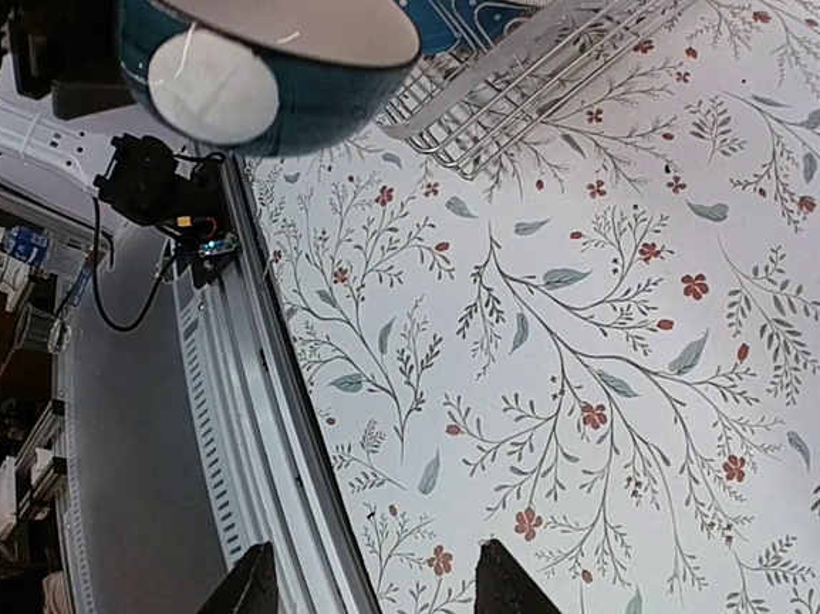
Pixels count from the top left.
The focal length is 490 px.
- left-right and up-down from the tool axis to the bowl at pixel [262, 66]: Left by 2.9 centimeters, then up by 9.8 centimeters.
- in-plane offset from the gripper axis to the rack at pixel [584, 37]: Right by 17.7 centimeters, then up by 15.5 centimeters.
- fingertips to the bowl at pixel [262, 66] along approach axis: 7.0 centimeters.
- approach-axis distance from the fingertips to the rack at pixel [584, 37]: 32.5 centimeters.
